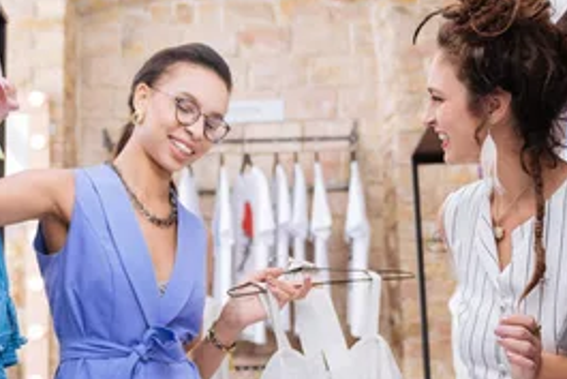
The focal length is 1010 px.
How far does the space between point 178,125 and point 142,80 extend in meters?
0.16

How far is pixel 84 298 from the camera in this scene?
179 cm

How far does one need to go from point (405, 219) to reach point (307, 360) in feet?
9.76

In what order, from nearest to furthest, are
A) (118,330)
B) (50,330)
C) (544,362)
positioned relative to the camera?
(544,362) < (118,330) < (50,330)

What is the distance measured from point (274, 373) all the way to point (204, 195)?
125 inches

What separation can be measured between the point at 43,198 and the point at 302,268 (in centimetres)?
78

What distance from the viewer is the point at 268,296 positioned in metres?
2.29

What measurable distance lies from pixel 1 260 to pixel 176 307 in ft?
1.68

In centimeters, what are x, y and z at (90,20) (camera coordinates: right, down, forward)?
(-113, -99, 592)

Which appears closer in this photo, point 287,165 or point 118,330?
point 118,330

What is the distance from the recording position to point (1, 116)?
5.23 ft

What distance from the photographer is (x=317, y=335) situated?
2560mm

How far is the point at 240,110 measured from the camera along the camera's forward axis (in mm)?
5776

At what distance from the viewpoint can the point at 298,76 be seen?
5.91 metres

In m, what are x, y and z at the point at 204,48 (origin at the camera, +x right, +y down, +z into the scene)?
(-0.17, -0.29, 2.11)

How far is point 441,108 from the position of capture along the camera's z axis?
177cm

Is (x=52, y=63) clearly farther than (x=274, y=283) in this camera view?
Yes

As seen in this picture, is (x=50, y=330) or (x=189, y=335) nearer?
(x=189, y=335)

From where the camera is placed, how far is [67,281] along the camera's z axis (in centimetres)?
180

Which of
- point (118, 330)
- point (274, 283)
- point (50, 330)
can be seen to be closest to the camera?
point (118, 330)

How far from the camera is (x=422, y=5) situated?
5741 mm

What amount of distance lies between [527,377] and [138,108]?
984mm

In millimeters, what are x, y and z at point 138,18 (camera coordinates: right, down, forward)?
(-860, -1008, 5957)
